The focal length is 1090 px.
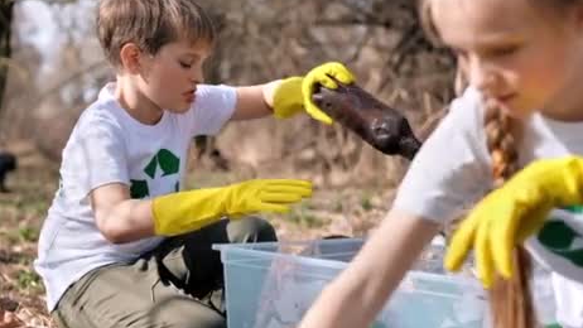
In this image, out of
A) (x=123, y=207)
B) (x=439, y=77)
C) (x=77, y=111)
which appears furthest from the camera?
(x=77, y=111)

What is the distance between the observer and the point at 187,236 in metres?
2.31

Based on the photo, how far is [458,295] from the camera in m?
1.61

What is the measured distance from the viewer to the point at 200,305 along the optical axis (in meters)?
2.09

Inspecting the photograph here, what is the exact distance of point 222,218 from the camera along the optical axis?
7.52ft

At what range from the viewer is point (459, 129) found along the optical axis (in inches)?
55.6

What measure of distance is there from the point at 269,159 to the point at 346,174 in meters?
0.70

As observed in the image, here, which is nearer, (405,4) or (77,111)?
(405,4)

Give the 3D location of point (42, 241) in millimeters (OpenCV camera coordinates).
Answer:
(-545, 170, 2381)

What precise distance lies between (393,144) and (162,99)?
554 mm

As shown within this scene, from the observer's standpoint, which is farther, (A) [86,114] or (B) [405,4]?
(B) [405,4]

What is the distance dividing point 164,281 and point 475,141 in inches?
39.8

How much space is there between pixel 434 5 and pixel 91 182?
1.03 m

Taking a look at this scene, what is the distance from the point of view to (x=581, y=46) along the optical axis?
54.0 inches

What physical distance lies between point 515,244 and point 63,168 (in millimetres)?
1289

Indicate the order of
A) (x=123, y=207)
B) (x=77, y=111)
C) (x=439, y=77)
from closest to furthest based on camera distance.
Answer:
(x=123, y=207) → (x=439, y=77) → (x=77, y=111)

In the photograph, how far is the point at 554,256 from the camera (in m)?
1.49

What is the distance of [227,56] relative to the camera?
23.3 ft

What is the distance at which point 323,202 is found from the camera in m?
5.81

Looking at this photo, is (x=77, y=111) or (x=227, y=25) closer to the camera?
(x=227, y=25)

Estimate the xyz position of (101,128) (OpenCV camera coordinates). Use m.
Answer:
(-0.39, -0.07, 2.24)

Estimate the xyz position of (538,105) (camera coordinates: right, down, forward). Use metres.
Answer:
(0.31, -0.07, 1.35)

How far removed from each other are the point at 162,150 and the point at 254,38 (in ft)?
15.4
